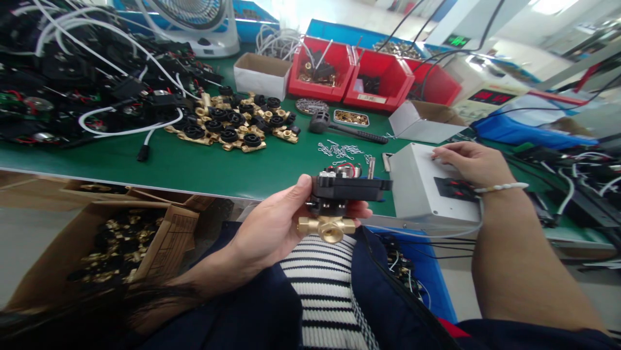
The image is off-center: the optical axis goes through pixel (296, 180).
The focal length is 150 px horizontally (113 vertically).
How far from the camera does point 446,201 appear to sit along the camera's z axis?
0.245 m

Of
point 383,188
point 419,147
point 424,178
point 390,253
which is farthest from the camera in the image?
point 390,253

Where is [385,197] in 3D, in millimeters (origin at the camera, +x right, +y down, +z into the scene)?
(186, 46, 320)

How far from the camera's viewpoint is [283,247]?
0.482 feet

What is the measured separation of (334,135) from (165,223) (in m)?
0.579

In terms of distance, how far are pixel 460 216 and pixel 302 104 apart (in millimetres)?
481

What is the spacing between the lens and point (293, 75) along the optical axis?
0.406 meters

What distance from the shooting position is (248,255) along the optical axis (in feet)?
0.394

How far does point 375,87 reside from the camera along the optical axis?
544mm

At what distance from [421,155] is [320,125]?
22.7 centimetres

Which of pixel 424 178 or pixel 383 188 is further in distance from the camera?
pixel 424 178

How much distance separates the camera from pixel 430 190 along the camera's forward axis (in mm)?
254

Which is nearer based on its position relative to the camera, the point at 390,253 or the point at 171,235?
the point at 171,235

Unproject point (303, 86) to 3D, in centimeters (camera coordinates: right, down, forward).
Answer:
(2.1, -34.8, 42.5)

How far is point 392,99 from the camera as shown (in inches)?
17.52

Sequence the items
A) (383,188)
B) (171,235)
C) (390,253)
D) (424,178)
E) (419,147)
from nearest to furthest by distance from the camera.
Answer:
1. (383,188)
2. (424,178)
3. (419,147)
4. (171,235)
5. (390,253)

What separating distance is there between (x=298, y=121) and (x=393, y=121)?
28.5 centimetres

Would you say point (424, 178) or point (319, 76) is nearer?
point (424, 178)

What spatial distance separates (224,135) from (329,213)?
28.1 cm

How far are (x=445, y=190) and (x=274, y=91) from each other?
1.614 ft

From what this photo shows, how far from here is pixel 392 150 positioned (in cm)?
40.4

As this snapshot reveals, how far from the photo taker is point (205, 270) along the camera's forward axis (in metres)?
0.136

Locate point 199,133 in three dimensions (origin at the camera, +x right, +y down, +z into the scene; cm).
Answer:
(-18.5, -12.2, 29.6)
